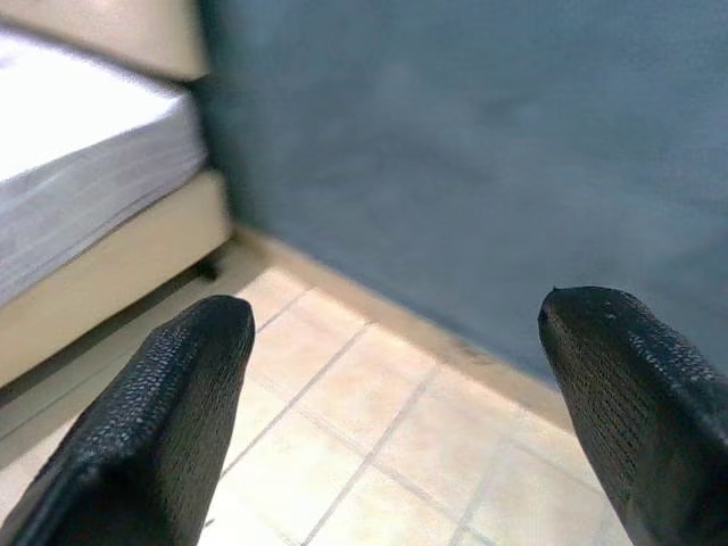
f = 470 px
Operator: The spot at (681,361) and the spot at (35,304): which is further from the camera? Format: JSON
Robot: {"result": "spot at (35,304)"}
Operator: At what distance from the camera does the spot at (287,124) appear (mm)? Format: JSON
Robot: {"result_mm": 862}
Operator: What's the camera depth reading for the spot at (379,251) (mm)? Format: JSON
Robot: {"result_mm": 913}
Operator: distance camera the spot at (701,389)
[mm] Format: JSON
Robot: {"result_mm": 61}
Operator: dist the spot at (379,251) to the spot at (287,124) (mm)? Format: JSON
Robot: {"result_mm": 296}
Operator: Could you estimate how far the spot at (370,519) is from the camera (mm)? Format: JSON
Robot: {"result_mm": 762}
